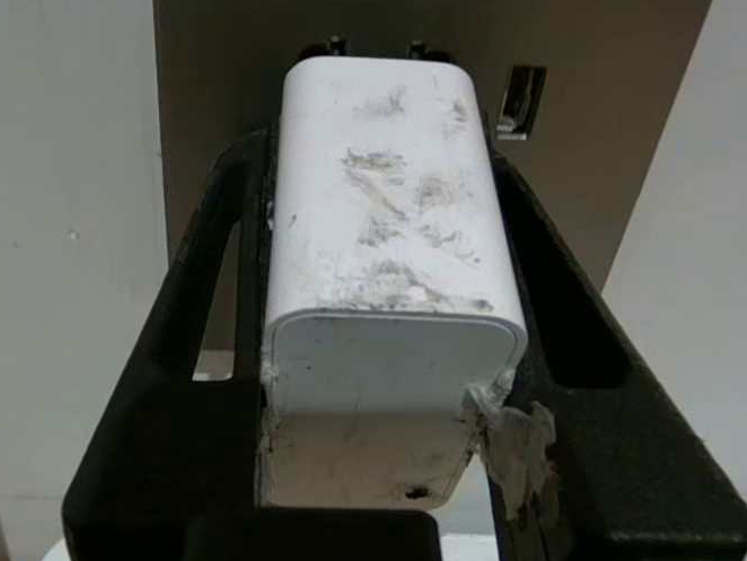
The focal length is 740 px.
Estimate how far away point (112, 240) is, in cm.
15.8
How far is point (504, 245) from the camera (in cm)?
9.2
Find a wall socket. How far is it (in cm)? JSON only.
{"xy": [560, 6], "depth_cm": 11.8}
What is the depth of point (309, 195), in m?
0.094
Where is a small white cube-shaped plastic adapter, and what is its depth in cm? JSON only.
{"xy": [394, 335], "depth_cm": 8.5}
